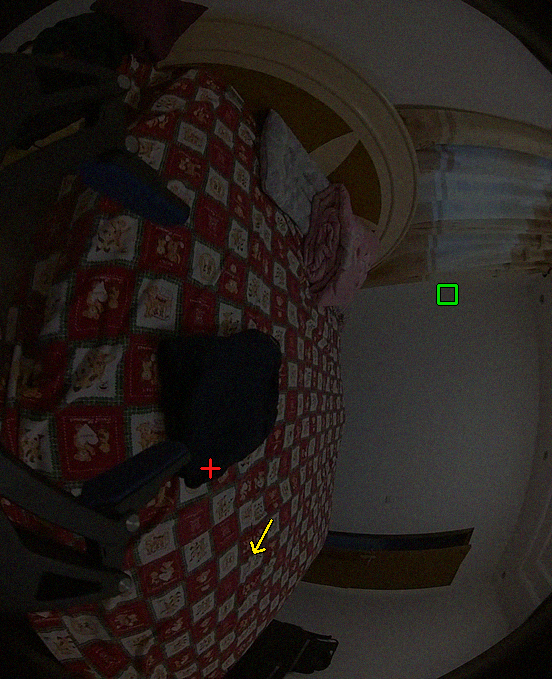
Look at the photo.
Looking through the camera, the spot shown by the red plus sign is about 34 cm away.
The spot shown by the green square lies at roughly 199 cm from the camera.
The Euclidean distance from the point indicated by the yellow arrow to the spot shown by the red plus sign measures 44 cm.
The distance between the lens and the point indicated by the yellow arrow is 52 cm.
